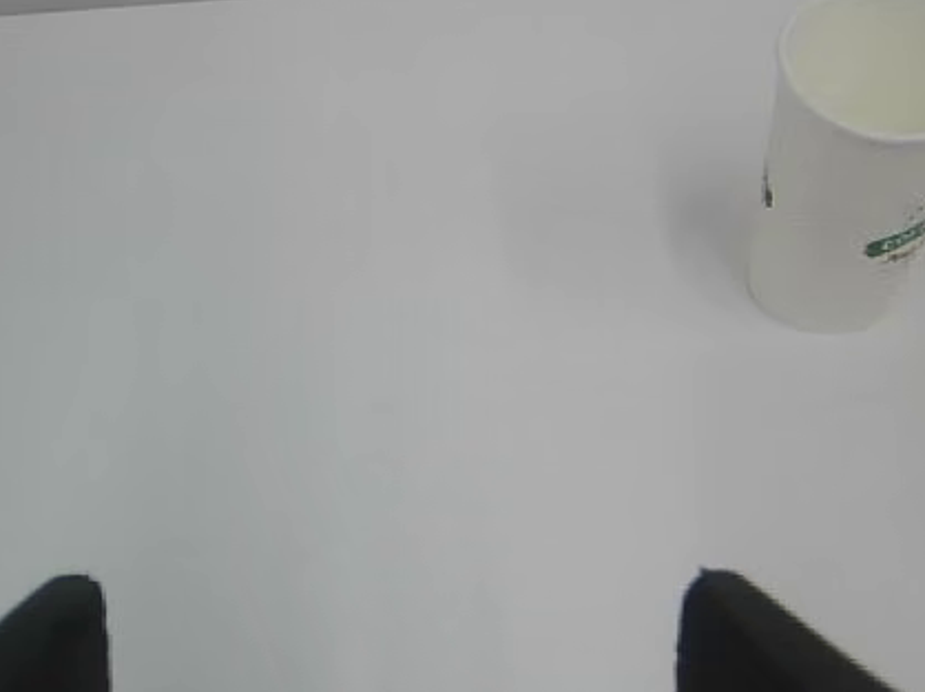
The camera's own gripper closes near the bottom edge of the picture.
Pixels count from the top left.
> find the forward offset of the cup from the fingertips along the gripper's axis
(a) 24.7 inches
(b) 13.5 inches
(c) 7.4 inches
(b)
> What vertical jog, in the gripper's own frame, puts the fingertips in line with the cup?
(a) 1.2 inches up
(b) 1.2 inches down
(a)
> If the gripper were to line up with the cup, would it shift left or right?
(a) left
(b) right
(b)
